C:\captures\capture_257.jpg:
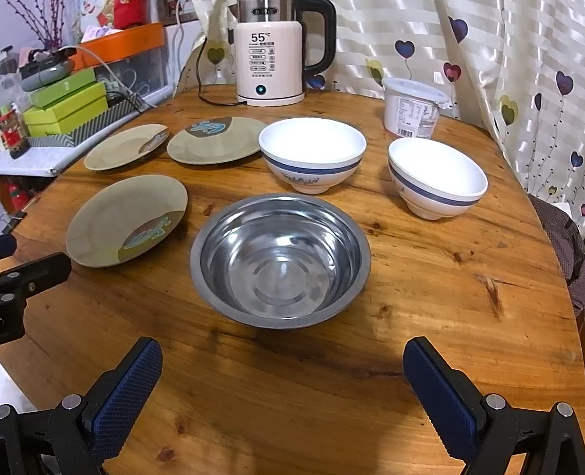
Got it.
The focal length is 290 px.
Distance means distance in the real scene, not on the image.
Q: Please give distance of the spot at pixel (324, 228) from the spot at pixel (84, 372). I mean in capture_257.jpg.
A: 9.1in.
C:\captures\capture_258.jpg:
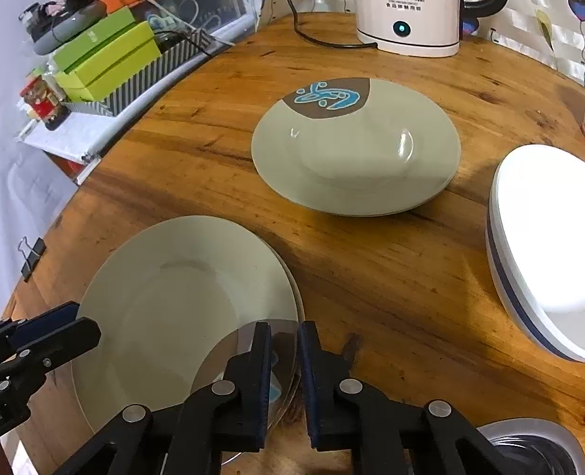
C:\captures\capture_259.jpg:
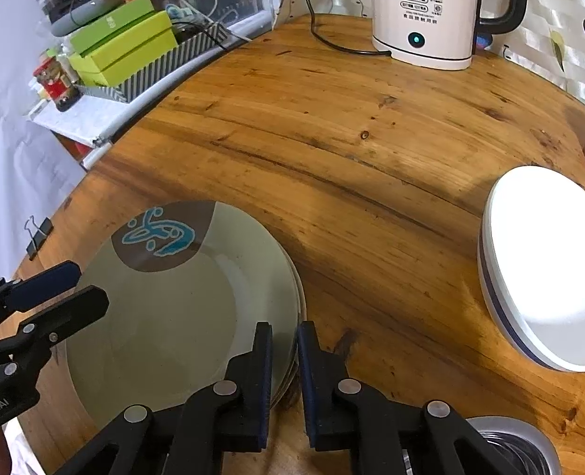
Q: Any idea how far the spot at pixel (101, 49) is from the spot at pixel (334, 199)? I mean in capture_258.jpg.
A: 17.5in.
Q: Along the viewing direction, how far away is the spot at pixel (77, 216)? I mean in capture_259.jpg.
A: 9.7in.
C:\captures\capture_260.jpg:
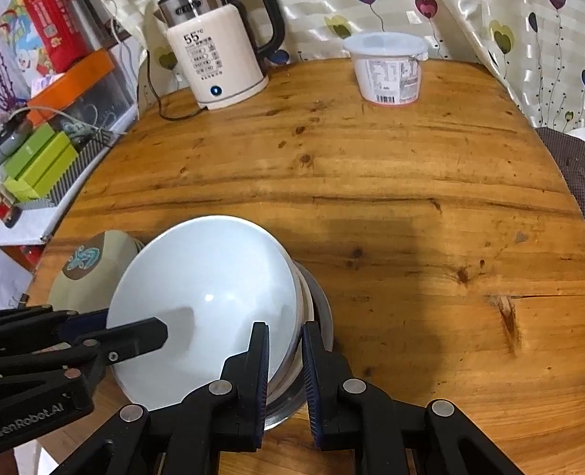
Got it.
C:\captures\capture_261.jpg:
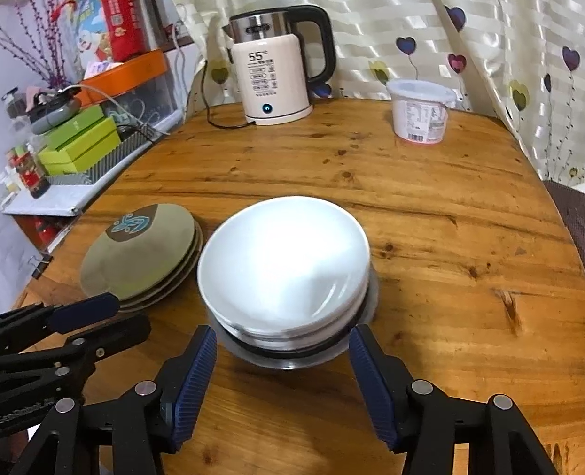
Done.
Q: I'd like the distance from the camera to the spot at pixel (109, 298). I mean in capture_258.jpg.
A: 6.2in.
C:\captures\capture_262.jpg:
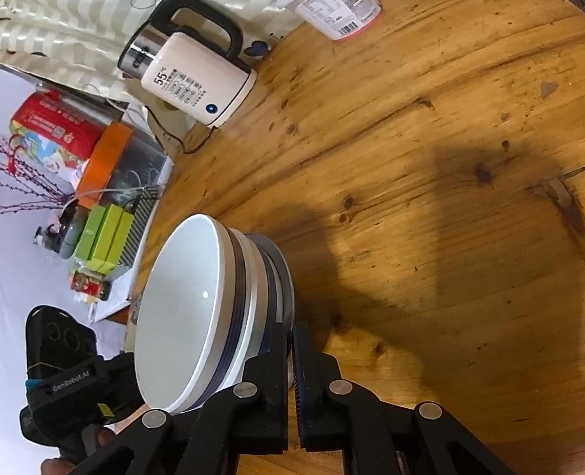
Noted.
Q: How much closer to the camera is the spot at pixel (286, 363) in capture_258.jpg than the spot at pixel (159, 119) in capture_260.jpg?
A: 16.5in.
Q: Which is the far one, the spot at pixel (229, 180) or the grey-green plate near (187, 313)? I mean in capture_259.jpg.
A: The spot at pixel (229, 180).
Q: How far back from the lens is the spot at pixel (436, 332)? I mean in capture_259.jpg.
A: 5.6in.
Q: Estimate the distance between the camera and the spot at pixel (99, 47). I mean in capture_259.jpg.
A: 12.2in.
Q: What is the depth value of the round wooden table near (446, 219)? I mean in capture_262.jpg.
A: 5.2in.
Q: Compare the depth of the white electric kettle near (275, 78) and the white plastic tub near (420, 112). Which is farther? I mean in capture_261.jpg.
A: The white electric kettle.
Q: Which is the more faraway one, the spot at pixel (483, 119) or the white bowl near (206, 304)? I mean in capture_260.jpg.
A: The spot at pixel (483, 119).
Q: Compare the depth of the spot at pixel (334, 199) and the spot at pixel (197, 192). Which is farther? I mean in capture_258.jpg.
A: The spot at pixel (197, 192).
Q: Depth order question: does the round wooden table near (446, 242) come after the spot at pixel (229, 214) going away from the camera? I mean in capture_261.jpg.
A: No.
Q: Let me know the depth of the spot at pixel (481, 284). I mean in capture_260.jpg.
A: 7.5in.
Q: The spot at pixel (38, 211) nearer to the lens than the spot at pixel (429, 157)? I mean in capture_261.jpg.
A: No.
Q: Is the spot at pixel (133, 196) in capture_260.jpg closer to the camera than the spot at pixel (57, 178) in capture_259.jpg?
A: Yes.
